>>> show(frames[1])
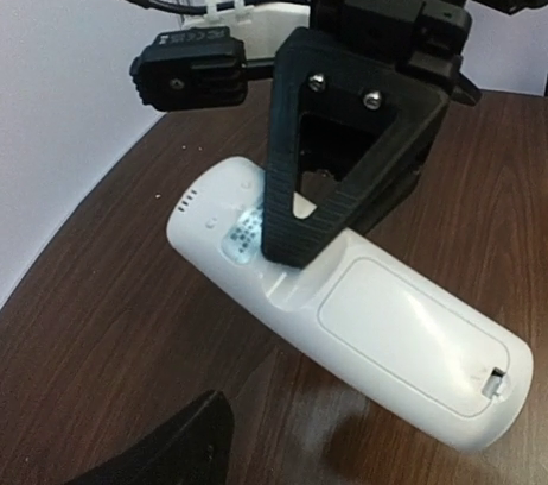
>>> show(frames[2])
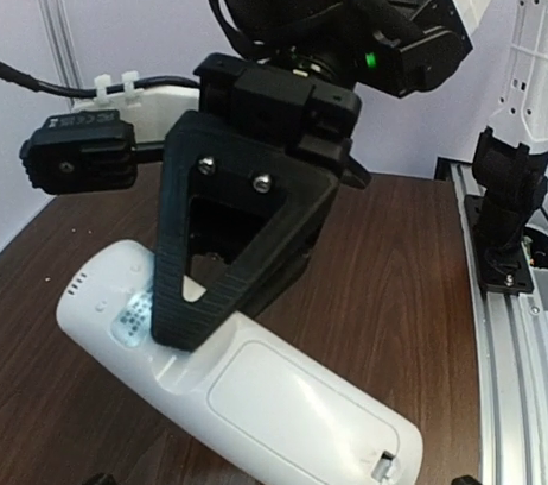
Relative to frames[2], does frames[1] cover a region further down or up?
Down.

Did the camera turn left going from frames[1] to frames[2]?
No.

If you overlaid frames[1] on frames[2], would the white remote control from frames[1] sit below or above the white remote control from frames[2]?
Above.

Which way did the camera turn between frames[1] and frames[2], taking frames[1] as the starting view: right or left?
Right.

